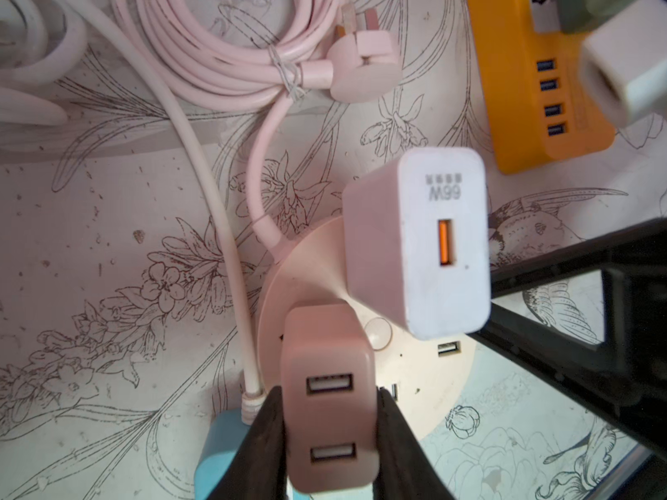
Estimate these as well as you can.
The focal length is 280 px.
dist the white single-port charger at [442, 242] to the pink two-port USB charger at [330, 433] ... 6 centimeters
the white single-port charger at [442, 242] distance to camera ... 8 centimeters
the pink two-port USB charger at [330, 433] depth from viewpoint ... 8 centimeters
camera-to-point at [322, 158] distance ... 15 centimeters
camera proximity the point at [259, 76] vs the point at [655, 385] ... the point at [655, 385]
true distance the point at [322, 158] to the point at [239, 452] ... 12 centimeters
range to the point at [384, 286] ... 9 centimeters
